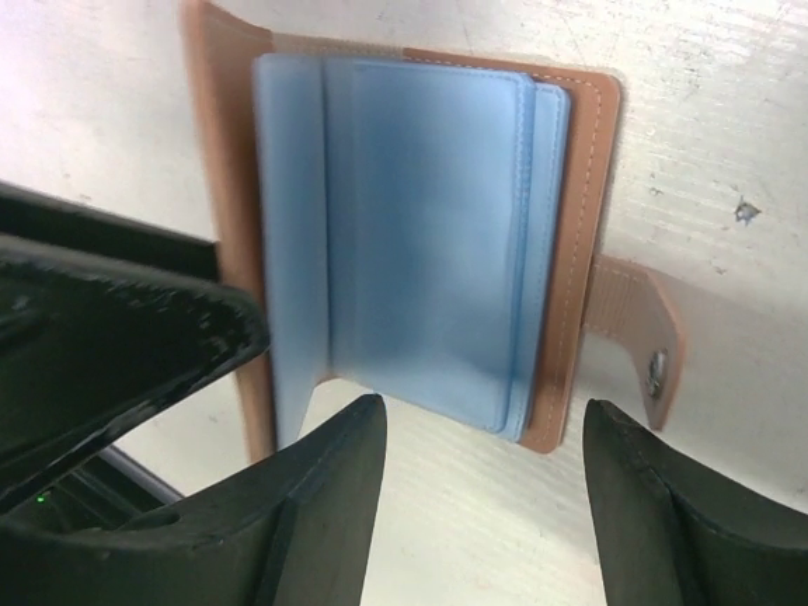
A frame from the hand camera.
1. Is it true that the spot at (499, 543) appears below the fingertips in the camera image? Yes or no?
Yes.
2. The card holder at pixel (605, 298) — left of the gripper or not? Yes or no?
No.
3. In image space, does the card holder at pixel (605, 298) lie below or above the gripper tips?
Above.
